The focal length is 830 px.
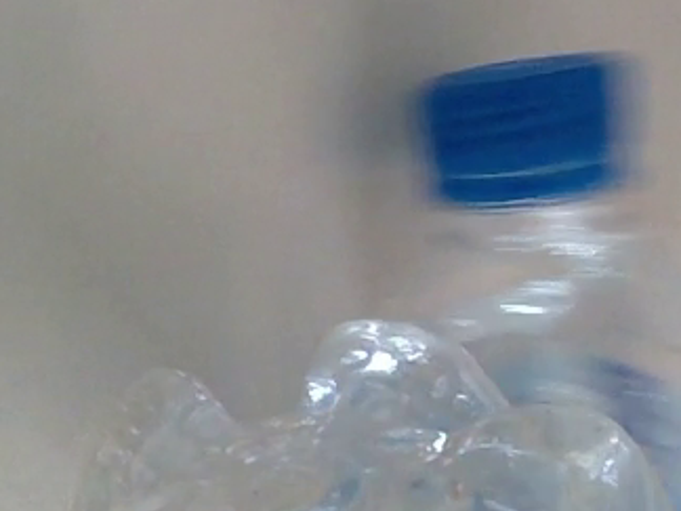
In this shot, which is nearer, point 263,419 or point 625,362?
point 263,419

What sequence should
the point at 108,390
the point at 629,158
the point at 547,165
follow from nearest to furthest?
the point at 547,165, the point at 108,390, the point at 629,158

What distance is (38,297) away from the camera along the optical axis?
0.135 metres

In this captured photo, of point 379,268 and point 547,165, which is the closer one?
point 547,165

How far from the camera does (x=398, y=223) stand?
0.159 metres

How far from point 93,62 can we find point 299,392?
7.0 cm

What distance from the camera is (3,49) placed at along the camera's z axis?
0.415 feet

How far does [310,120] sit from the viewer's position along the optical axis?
0.484 feet

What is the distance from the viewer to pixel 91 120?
0.133 meters

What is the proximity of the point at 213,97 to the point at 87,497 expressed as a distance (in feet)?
0.241

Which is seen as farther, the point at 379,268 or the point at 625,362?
the point at 625,362

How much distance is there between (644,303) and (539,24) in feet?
0.222

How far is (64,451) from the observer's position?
0.465ft

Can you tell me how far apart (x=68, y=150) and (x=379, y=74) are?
0.056 metres

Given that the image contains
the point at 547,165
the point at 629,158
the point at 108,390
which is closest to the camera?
the point at 547,165

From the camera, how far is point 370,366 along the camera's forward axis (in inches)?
6.01

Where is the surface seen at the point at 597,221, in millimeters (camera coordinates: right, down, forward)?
(54, -7, 177)

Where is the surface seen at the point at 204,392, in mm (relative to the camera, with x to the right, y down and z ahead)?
(-25, 25, 150)

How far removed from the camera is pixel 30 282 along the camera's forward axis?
0.134 m

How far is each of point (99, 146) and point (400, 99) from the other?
0.054m

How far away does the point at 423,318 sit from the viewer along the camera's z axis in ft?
0.541

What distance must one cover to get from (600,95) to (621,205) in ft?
0.190

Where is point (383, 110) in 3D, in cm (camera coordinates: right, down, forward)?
(0.8, -2.6, 15.3)
